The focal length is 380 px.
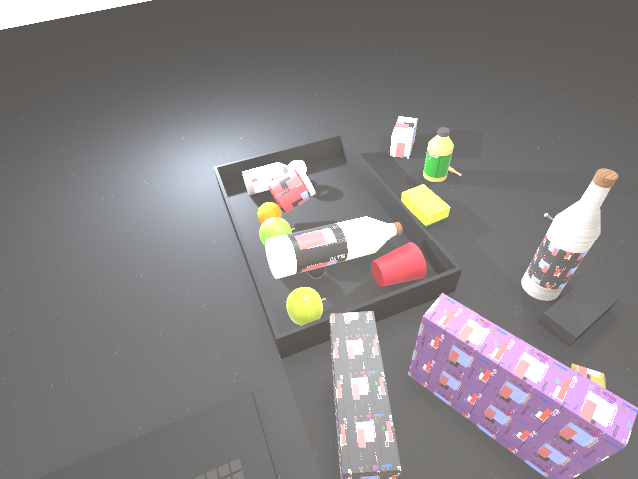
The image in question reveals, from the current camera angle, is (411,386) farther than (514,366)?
Yes

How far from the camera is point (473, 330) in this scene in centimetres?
55.2

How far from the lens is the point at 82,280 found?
915mm

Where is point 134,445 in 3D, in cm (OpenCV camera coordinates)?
(-30.9, 34.4, 64.0)

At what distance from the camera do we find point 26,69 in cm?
190.0

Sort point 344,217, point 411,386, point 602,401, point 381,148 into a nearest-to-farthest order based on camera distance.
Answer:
1. point 602,401
2. point 411,386
3. point 344,217
4. point 381,148

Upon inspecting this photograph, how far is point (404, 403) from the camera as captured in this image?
67.8 cm

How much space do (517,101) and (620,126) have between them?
1.090ft

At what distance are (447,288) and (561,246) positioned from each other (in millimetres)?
226

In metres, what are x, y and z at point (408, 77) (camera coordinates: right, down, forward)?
(0.376, -0.683, 1.614)

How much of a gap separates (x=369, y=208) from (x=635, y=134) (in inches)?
36.83

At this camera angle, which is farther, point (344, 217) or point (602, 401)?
point (344, 217)

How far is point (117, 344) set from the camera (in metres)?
0.789

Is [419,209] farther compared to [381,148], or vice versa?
[381,148]

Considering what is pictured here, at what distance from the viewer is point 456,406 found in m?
0.655

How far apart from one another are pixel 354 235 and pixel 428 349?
0.954 ft

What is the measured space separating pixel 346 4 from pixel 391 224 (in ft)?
6.851

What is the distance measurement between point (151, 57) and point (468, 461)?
2127 mm

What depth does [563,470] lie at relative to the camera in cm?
54.8

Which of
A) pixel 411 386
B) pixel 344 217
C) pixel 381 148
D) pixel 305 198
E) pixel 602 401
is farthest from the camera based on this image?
pixel 381 148

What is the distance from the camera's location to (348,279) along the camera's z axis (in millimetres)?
873

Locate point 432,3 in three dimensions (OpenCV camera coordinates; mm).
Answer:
(686, -1430, 2323)

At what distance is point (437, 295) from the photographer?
821mm
